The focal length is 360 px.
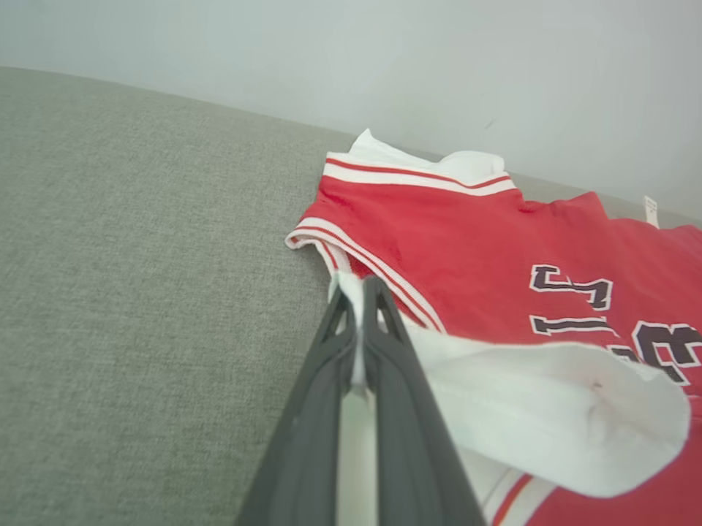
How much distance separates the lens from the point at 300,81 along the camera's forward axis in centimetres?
46.5

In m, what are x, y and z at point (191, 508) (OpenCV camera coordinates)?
(-0.053, 0.082, 0.112)

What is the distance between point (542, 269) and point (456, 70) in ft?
1.132

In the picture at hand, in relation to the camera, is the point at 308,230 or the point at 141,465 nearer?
the point at 141,465

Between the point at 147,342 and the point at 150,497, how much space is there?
5.9cm

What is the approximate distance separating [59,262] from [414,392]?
17.5cm

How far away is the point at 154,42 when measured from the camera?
42.0cm

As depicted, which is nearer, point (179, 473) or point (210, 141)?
point (179, 473)

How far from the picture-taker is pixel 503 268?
0.771 ft

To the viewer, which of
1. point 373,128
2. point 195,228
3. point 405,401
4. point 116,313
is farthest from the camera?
point 373,128

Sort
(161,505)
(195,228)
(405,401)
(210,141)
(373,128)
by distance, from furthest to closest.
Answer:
(373,128) → (210,141) → (195,228) → (161,505) → (405,401)

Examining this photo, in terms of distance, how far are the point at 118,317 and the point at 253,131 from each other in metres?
0.205

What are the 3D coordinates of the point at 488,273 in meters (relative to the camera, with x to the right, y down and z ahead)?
(0.089, 0.007, 0.228)

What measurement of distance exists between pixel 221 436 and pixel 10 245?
136 millimetres

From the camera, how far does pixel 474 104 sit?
0.503m

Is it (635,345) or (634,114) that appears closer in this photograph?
(635,345)

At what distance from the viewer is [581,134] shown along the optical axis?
53.9 centimetres

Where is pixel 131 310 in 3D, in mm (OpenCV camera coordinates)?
(-96, 21, 152)

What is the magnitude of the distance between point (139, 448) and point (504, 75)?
21.92 inches

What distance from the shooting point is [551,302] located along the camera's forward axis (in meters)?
0.224

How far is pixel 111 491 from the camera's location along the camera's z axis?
0.110 metres

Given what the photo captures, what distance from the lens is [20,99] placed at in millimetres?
250

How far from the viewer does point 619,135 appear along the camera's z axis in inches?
21.35
